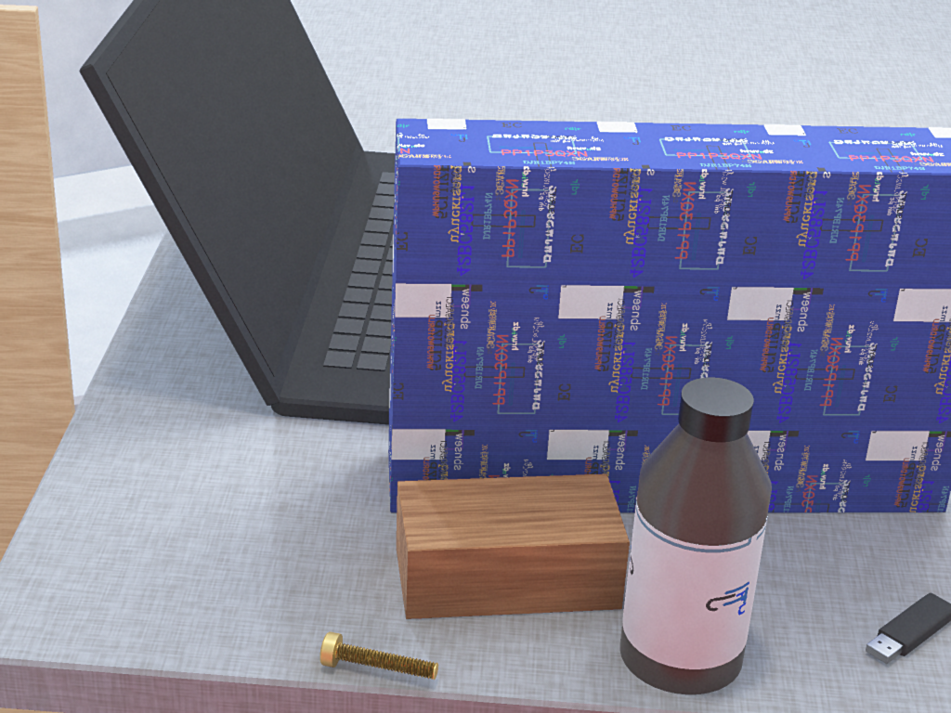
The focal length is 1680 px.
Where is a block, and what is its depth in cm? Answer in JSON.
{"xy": [510, 546], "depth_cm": 76.6}
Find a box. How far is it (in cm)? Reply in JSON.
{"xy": [668, 290], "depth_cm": 79.4}
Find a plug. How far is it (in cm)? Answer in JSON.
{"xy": [910, 628], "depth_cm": 78.0}
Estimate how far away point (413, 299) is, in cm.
78.8
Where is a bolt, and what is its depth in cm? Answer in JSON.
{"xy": [372, 658], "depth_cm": 74.2}
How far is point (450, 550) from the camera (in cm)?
76.3
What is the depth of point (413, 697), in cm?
74.0
